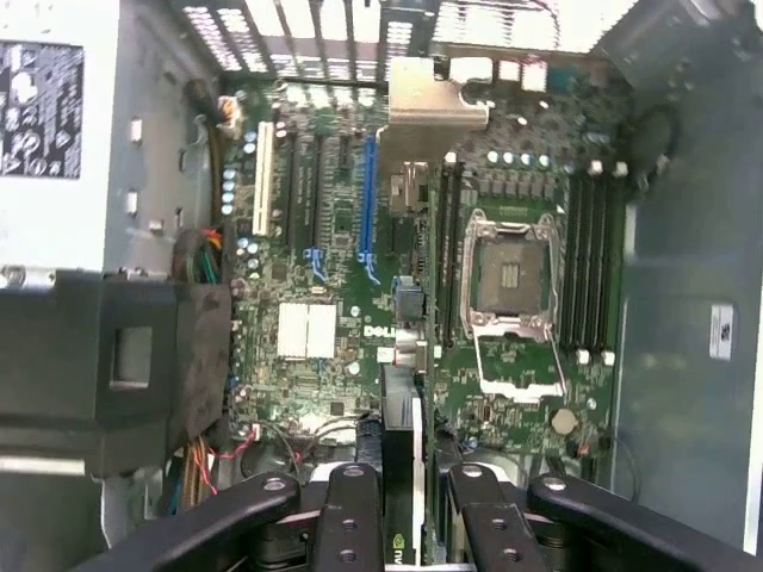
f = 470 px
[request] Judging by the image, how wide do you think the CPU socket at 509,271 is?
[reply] 7.8 centimeters
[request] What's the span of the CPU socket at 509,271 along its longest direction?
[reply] 13.7 centimeters
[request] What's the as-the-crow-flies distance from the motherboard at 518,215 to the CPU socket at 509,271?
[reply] 4.5 centimeters
